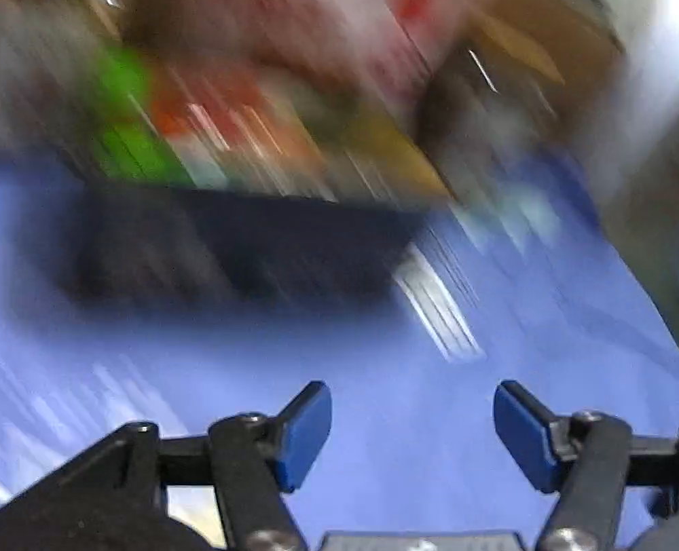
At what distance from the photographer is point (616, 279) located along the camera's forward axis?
1.610ft

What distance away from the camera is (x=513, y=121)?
412 mm

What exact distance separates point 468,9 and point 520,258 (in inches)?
8.81

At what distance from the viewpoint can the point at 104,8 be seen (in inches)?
10.00

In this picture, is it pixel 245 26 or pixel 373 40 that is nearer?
pixel 245 26

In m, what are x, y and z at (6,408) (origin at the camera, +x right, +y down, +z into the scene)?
(-0.143, 0.054, 0.175)

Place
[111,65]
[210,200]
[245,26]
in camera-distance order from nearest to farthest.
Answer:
1. [210,200]
2. [111,65]
3. [245,26]

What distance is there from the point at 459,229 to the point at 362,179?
0.195 metres

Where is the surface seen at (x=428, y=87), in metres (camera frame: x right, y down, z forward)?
(0.075, -0.168, 0.424)

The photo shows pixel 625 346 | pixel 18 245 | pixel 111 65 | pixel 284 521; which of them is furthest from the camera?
pixel 625 346

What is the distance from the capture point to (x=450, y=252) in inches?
15.93

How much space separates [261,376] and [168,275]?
0.220ft

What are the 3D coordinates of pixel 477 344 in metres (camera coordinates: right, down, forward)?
(0.092, 0.047, 0.328)

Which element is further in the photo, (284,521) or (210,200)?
(210,200)

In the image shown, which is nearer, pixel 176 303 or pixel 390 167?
pixel 176 303

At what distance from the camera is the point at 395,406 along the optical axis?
0.868 feet

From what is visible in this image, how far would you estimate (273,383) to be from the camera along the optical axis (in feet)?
0.806

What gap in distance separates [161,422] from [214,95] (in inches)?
8.38

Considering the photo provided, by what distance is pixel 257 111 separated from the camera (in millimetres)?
337

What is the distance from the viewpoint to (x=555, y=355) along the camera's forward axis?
353 mm

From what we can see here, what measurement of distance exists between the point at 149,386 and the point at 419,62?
0.297 metres

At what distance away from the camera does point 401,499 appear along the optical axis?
0.732 ft
